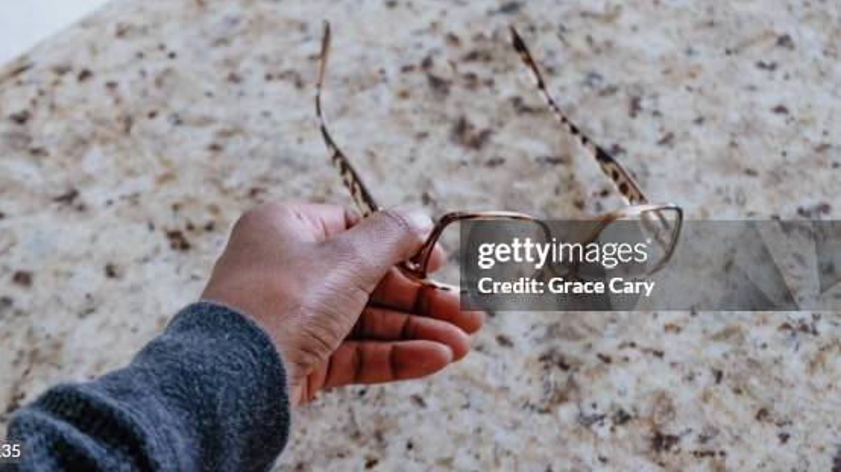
**What distance is the eyeglass temple arm at column 333, row 146 from the camera at? Answer in inches. Tell me briefly.**
It's 34.0 inches away.

**Is distance camera to the eyeglasses at column 598, row 228 smaller than 80 inches?**
Yes

**Depth reading at the sweater cuff at column 225, row 380? Answer in inches. Tell me briefly.**
Close to 26.3 inches.

**Can you tell how far the point at column 117, row 49 is from the camera? Answer in inches. Tell me briefly.**
It's about 36.2 inches away.

**How far is the sweater cuff at column 225, row 380 from the eyeglass temple arm at column 333, row 146? Answer in inches. Tell me briefly.**
It's about 8.8 inches.

